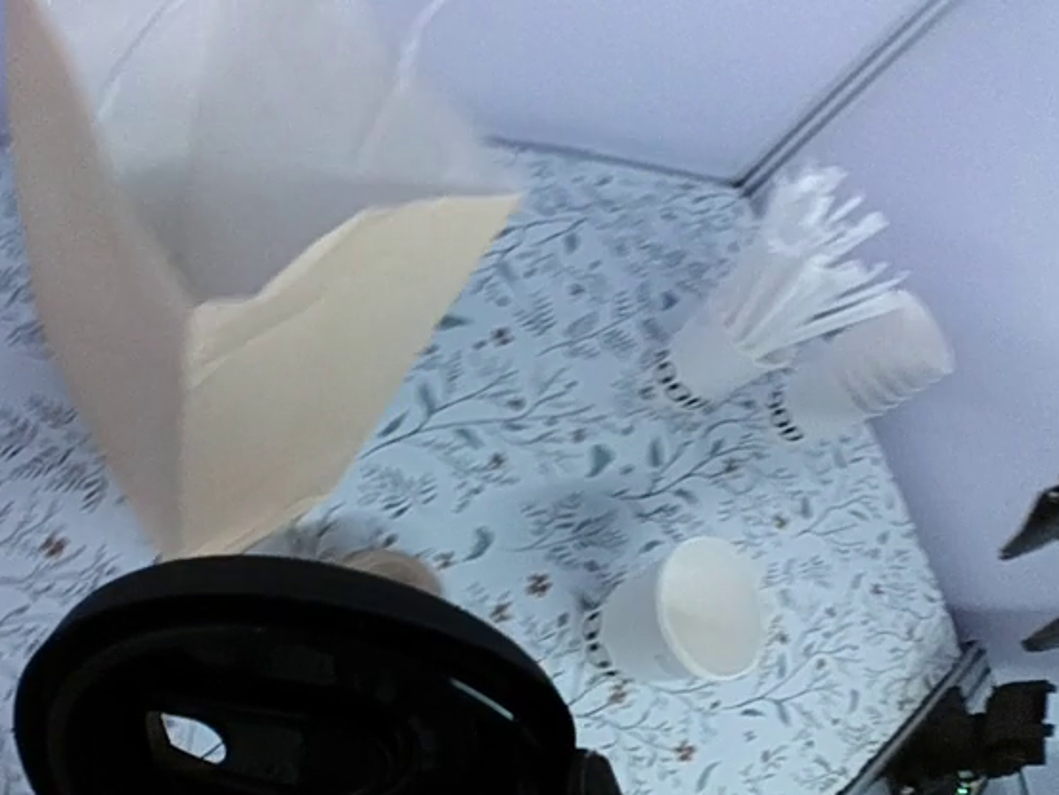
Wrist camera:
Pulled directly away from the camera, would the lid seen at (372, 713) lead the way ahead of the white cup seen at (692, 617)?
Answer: No
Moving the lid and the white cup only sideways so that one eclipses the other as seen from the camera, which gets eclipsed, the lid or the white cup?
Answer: The white cup
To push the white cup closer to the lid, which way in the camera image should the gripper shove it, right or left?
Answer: Left
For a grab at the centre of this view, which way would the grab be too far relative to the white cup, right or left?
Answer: Left
